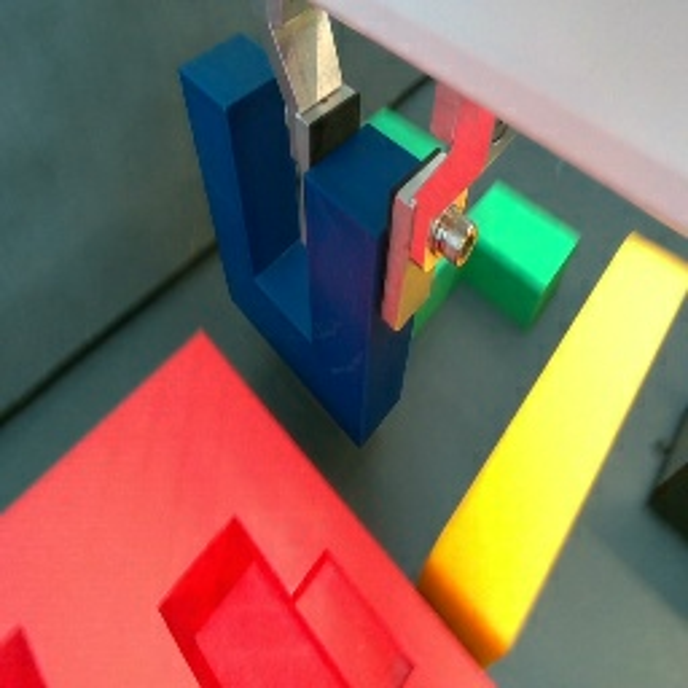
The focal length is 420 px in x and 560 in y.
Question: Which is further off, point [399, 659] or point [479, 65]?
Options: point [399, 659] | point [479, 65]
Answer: point [399, 659]

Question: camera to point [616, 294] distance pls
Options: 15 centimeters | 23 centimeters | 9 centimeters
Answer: 23 centimeters

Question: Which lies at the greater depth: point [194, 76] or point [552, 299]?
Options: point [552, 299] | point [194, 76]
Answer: point [552, 299]

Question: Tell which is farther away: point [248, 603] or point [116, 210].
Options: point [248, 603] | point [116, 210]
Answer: point [116, 210]

